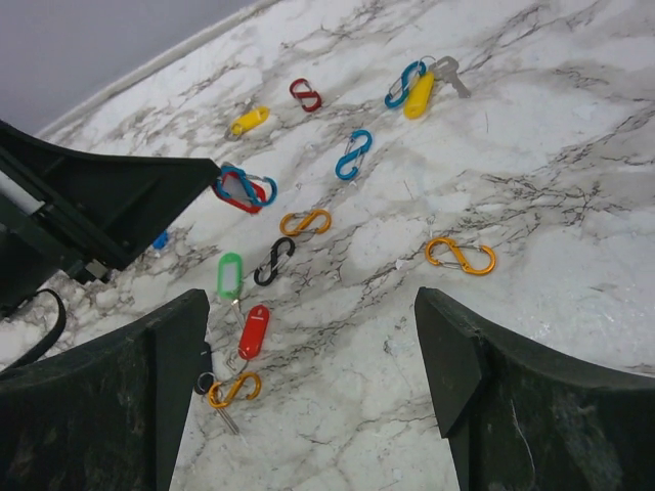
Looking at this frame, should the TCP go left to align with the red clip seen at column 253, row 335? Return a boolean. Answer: true
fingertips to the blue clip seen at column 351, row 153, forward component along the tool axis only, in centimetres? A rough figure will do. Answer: 22 centimetres or so.
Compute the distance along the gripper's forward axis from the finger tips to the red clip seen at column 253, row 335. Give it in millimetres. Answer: Approx. 85 millimetres.
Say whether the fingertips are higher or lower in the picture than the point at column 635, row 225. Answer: The fingertips are lower in the picture.
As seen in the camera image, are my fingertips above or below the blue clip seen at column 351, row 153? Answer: The fingertips appear below the blue clip seen at column 351, row 153 in the camera image.
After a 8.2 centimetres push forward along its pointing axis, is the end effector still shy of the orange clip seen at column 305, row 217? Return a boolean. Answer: true
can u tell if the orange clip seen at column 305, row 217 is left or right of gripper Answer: For the orange clip seen at column 305, row 217, it's left.
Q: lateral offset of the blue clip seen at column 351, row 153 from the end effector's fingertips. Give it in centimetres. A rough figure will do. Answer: 3 centimetres to the right, approximately.
